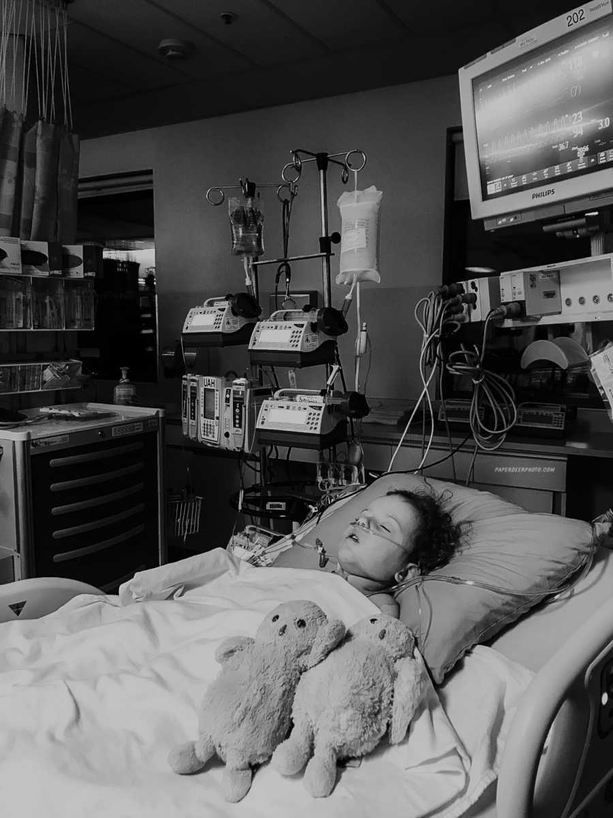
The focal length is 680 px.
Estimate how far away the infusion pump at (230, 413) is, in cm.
251.4
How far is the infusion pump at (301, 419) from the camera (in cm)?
221.7
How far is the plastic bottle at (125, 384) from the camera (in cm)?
322.1
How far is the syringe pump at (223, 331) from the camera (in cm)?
246.1
